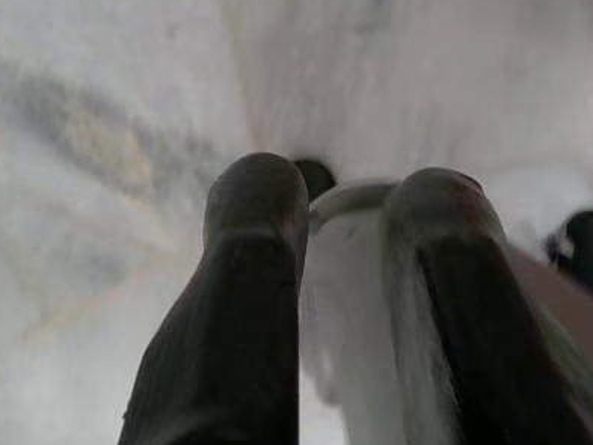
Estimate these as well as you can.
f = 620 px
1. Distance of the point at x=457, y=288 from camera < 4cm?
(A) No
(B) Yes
A
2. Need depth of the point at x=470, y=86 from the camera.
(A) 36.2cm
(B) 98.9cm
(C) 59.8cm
C
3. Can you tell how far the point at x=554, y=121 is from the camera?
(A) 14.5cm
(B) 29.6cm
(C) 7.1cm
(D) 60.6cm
D
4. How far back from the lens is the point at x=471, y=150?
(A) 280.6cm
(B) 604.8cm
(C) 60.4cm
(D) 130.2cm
C
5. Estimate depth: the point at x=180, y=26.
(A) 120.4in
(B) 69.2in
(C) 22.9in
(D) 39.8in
C
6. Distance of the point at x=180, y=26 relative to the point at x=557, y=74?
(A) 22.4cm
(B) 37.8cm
B
